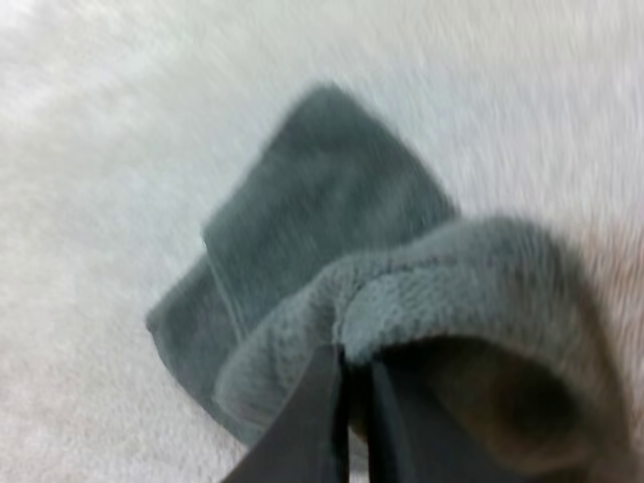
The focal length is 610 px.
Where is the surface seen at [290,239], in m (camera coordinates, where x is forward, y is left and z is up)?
(0.330, 0.021, 0.006)

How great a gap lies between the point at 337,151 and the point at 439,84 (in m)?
0.063

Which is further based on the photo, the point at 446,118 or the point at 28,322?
the point at 28,322

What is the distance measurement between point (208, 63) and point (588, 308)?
28.2cm

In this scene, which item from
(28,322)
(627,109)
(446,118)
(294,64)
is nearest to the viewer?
(627,109)

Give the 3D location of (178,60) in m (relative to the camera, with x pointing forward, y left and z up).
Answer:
(0.420, 0.103, 0.130)

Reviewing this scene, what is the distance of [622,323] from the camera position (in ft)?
0.762

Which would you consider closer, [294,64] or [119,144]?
[294,64]

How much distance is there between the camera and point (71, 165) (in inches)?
17.99

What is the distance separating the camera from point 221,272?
1.137 feet

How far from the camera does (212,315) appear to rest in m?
0.342

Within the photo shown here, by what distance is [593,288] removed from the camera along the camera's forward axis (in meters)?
0.241

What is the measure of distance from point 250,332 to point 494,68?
180mm

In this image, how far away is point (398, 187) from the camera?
30.3 cm

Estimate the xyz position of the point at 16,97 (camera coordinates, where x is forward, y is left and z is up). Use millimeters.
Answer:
(530, 268, 132)

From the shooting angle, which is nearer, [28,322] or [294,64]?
[294,64]

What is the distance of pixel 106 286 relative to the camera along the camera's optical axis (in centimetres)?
39.9

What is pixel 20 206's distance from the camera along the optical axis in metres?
0.478

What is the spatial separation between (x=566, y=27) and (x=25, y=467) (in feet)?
1.300

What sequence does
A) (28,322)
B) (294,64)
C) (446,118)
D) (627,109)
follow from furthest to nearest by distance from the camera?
(28,322)
(294,64)
(446,118)
(627,109)

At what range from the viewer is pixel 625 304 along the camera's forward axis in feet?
0.767

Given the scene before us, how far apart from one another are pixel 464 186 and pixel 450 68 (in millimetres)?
62

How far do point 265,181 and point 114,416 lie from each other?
164 millimetres
